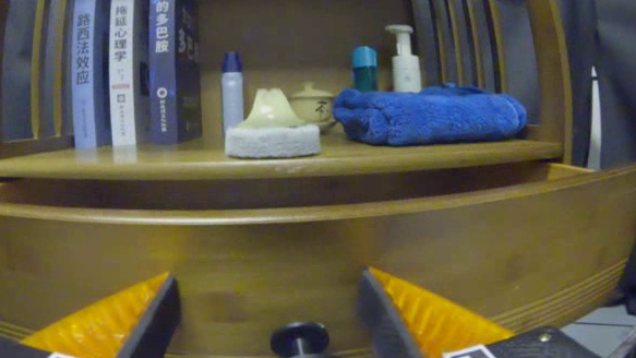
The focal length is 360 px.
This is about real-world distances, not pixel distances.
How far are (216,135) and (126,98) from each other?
6.71 inches

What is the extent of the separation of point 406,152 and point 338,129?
241mm

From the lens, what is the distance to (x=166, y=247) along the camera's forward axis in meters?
0.14

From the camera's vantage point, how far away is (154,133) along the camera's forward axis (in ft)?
1.34

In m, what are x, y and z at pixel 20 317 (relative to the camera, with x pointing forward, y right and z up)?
(0.130, -0.156, -0.094)

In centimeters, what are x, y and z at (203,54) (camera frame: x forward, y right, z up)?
(54.6, -19.0, 24.1)

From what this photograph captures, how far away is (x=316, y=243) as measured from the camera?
0.15 m

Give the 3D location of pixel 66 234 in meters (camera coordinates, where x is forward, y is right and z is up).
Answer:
(0.129, -0.110, -0.032)

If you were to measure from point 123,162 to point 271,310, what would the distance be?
18.1cm

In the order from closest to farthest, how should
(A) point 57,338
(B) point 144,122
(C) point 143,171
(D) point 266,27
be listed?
(A) point 57,338
(C) point 143,171
(B) point 144,122
(D) point 266,27

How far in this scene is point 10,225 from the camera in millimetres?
123

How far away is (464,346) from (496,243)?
0.09m

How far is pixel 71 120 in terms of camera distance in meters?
0.39

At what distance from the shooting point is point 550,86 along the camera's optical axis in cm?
28.5

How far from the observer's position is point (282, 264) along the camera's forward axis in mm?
147

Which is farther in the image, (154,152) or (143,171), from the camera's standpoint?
(154,152)

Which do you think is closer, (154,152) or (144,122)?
(154,152)

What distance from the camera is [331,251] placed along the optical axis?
5.92 inches

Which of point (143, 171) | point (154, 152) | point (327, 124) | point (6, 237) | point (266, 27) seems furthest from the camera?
point (266, 27)

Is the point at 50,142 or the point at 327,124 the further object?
the point at 327,124

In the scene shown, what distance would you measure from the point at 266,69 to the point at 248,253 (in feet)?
1.62

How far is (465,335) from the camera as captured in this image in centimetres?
9.7

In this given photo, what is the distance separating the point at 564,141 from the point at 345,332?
278 mm
